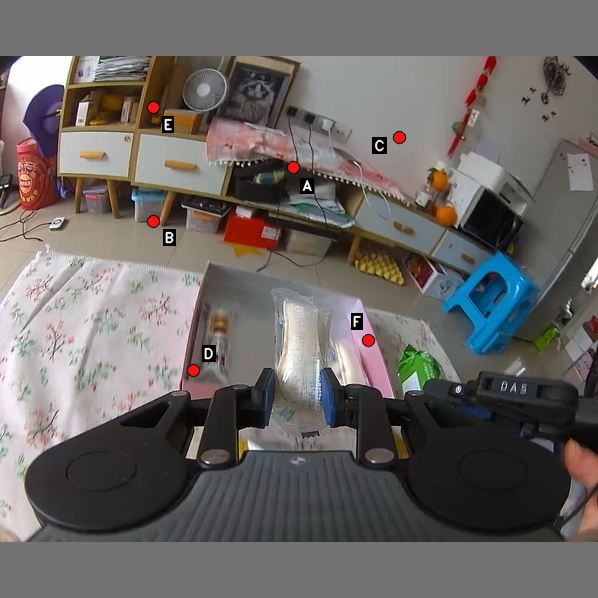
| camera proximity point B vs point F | point F |
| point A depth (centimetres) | 98.1 |
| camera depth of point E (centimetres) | 71.9 |
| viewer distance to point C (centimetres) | 107.0 |
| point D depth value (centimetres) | 26.1 |
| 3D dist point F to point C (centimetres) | 116.3 |
